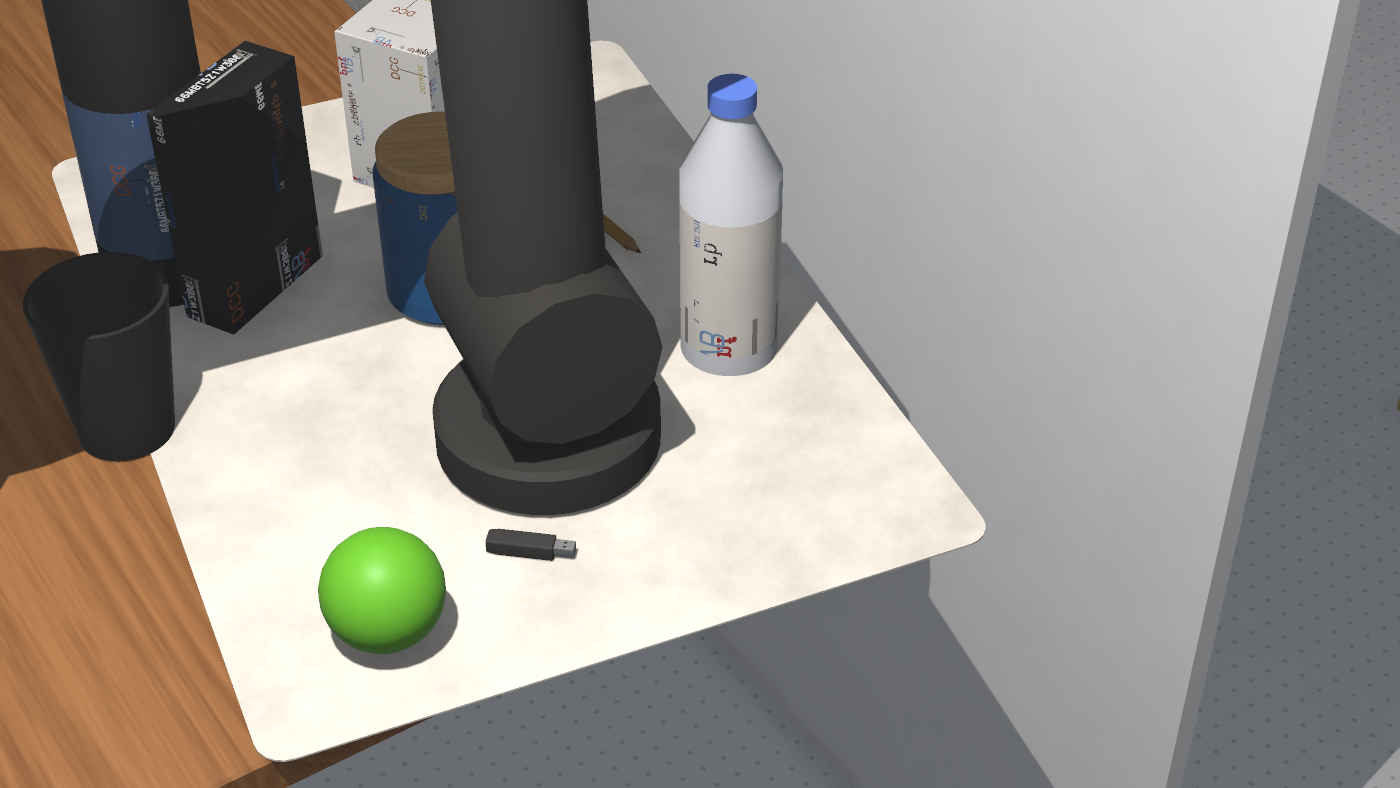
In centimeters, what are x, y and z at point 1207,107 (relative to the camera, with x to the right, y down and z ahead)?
(34.3, -19.3, 144.9)

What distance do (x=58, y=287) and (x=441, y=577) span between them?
322 mm

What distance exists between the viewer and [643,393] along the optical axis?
1.273 m

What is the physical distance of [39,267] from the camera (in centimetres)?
148.6

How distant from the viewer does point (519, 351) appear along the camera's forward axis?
121.2cm

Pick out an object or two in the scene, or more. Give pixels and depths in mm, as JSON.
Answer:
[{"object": "bottle", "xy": [730, 236], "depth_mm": 1322}, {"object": "box", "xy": [237, 185], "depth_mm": 1377}]

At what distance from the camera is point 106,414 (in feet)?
4.270

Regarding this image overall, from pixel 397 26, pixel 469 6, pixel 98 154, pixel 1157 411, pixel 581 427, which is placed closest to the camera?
pixel 469 6

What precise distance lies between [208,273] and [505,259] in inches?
11.37

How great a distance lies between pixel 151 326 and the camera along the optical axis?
1.275 m

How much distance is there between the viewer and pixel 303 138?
4.680ft

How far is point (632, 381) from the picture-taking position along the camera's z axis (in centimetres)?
126.4

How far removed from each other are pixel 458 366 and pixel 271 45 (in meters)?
0.482

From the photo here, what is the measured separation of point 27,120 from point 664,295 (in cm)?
53.2

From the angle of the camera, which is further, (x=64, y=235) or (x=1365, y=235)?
(x=1365, y=235)

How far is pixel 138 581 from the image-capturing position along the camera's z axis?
4.120 feet

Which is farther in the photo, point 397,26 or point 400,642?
point 397,26

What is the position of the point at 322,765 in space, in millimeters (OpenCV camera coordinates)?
(-208, 204, 1181)
